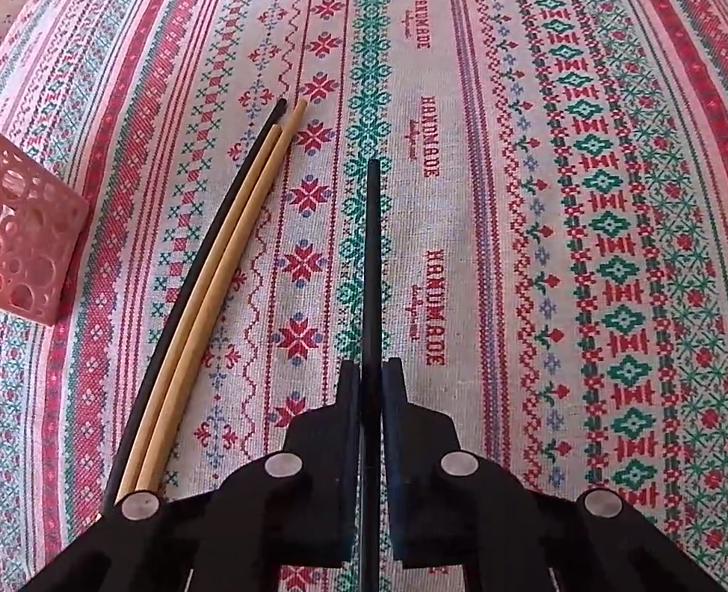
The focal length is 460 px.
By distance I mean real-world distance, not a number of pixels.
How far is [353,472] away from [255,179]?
0.14 m

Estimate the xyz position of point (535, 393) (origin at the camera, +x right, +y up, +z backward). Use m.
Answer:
(0.056, -0.033, -0.142)

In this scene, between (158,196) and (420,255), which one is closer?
(420,255)

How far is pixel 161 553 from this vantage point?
0.06m

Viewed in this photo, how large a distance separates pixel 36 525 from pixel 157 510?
0.18 meters

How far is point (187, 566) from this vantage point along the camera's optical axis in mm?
66

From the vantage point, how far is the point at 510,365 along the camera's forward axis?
14.7 centimetres

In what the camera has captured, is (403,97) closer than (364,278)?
No

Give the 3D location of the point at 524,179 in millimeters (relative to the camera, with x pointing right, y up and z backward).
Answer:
(60, 43, -162)

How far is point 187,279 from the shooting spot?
0.577 ft

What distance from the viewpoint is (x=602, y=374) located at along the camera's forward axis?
0.454ft

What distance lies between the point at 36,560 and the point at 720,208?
1.143ft

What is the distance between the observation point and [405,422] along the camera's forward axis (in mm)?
93

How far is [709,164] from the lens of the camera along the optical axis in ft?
0.48

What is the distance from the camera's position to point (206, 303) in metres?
0.17

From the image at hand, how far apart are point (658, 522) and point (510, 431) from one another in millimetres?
65

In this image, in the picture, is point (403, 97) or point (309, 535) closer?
point (309, 535)

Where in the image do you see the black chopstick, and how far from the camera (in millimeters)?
(372, 247), 155 millimeters
